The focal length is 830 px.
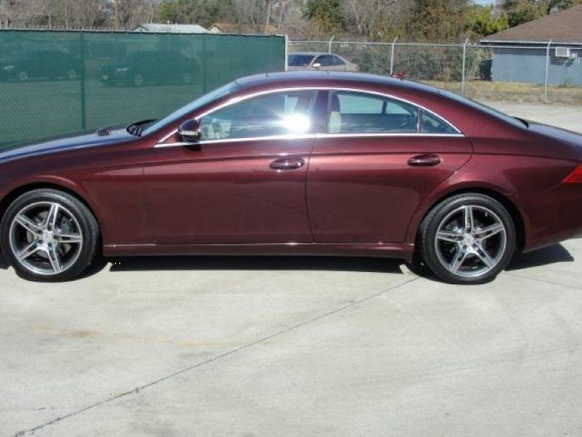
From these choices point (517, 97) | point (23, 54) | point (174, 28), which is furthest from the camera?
point (174, 28)

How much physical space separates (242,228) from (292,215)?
39 centimetres

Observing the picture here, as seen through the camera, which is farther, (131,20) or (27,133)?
(131,20)

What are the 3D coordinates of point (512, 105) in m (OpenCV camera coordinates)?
(6.72, -3.44, 25.21)

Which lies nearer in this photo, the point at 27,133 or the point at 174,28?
the point at 27,133

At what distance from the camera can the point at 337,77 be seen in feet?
21.6

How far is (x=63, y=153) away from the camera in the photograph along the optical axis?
6331 millimetres

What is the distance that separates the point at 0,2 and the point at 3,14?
1026 millimetres

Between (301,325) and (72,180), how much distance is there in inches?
82.2

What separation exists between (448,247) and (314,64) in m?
18.7

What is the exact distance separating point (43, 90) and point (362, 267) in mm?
8008

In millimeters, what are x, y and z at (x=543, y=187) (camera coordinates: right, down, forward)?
(1925, -233, 6346)

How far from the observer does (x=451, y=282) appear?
20.9 feet

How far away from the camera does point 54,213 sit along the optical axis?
6245 millimetres

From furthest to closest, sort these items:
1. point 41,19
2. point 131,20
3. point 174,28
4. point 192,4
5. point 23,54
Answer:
point 192,4, point 131,20, point 41,19, point 174,28, point 23,54

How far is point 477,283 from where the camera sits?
6397 millimetres

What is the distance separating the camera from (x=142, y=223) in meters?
6.25

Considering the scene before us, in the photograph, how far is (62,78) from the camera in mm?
13193

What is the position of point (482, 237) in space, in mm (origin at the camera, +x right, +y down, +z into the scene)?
(1465, 147, 6366)

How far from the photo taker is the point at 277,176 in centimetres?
619

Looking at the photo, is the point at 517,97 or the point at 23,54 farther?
the point at 517,97

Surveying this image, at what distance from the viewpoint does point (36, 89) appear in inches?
509

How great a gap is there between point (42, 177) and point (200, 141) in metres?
1.22
